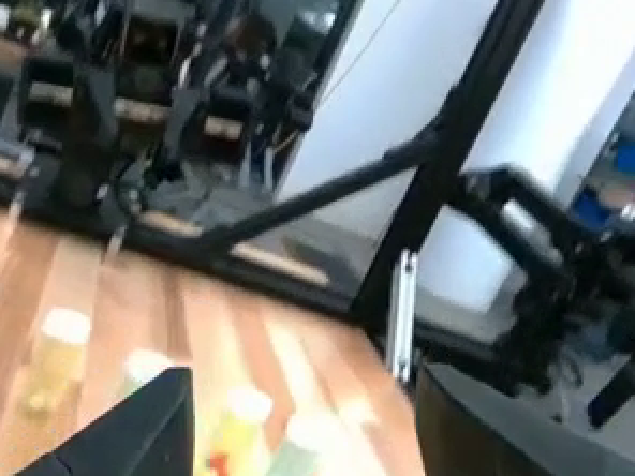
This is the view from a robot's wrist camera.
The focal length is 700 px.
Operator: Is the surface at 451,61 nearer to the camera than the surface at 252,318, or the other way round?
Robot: The surface at 252,318
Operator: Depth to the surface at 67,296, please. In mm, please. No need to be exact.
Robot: About 575 millimetres
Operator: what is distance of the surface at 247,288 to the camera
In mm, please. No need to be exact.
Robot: About 802 millimetres
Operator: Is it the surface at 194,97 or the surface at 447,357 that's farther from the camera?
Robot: The surface at 447,357
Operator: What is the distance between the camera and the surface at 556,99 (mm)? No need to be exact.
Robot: About 4447 millimetres
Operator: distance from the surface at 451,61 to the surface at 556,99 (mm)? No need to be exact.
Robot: About 846 millimetres
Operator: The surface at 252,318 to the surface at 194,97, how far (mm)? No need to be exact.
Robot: About 255 millimetres
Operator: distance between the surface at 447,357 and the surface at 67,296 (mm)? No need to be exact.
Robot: About 492 millimetres
